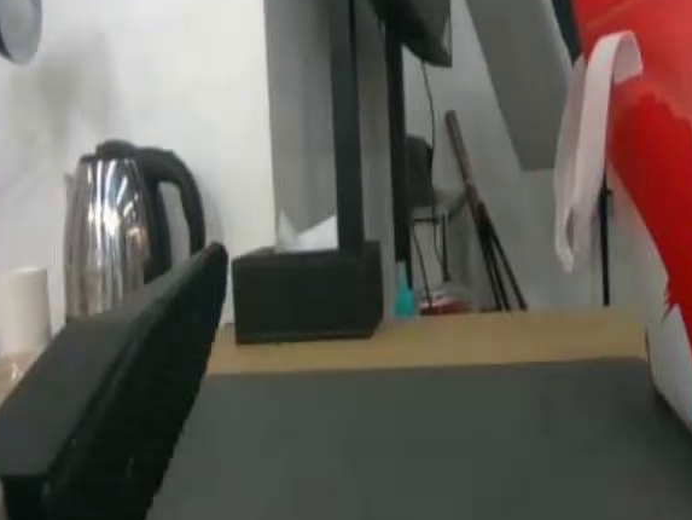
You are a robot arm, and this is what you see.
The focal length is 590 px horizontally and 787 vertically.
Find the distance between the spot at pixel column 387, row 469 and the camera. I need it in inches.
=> Approx. 19.0 inches.
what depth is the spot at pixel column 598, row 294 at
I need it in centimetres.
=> Approx. 311.6 centimetres.
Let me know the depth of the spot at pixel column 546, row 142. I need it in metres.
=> Approx. 1.936 metres.
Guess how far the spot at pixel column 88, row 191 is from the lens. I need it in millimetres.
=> Approx. 907 millimetres.
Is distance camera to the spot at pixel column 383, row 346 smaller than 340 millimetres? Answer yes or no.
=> No.
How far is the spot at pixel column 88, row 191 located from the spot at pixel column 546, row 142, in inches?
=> Approx. 58.9 inches.
